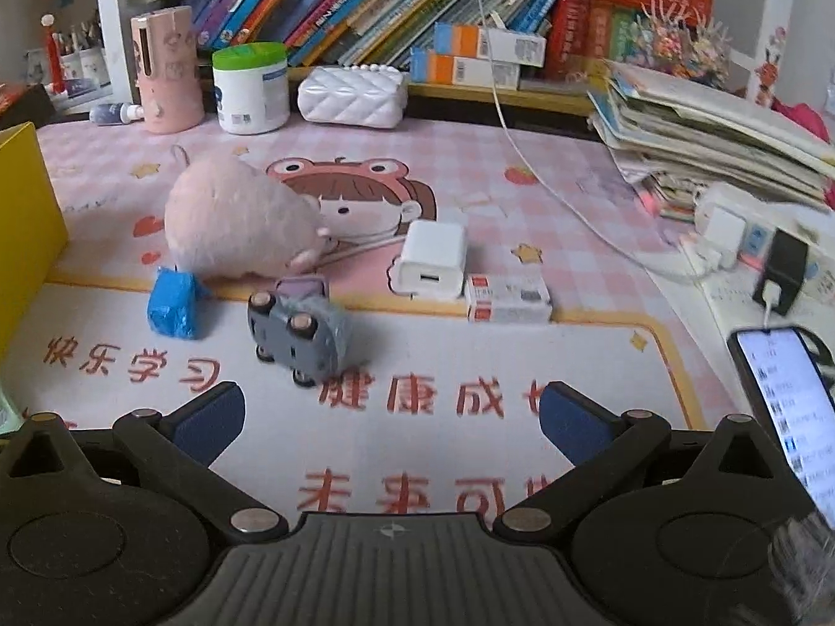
The pink plush toy located at <232, 221> lands on which side, right or left, if the image is flipped side-to-side?
1. right 2. left
Answer:
1
Pulled directly away from the camera, would the pink plush toy located at <232, 221> lead the way ahead of the white jar located at <249, 73>?
1. no 2. yes
Answer:
1
If this photo were flipped top-to-bottom, on which side would the white jar located at <249, 73> appear, right or left?
1. right 2. left
Answer:
2
If a lamp at the camera lit two equally pale objects, which would get less light, the pink plush toy located at <232, 221> or the white jar located at <249, 73>?
1. the white jar 2. the pink plush toy
Answer:
1
